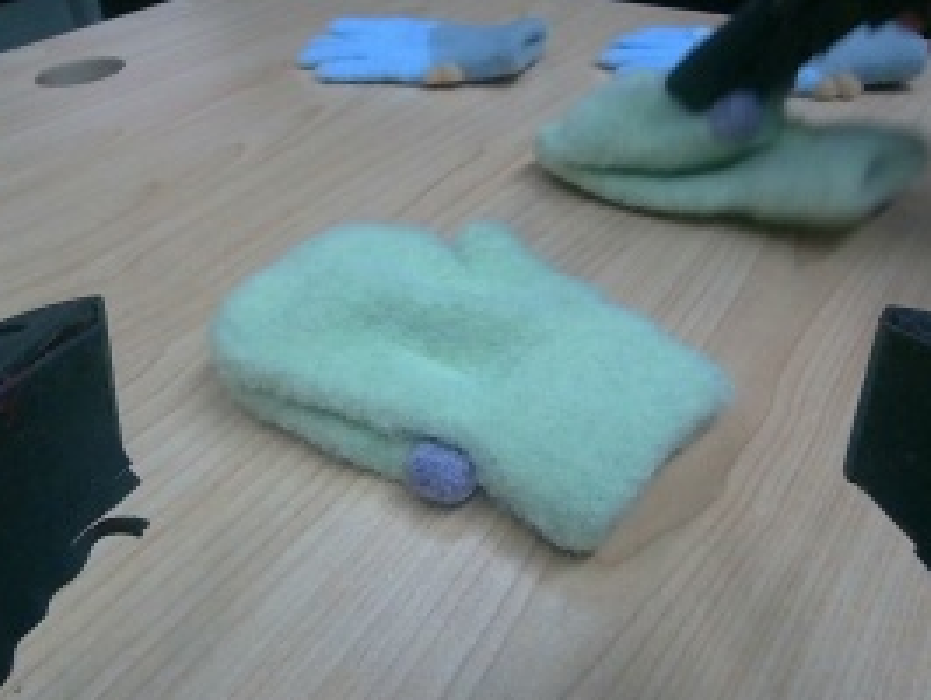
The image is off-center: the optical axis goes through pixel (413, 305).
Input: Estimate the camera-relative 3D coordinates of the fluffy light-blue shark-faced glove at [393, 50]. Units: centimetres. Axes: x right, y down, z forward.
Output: (-1.0, -13.2, 39.3)
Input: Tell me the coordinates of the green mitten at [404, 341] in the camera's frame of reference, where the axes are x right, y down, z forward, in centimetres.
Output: (-0.2, 0.8, 18.1)
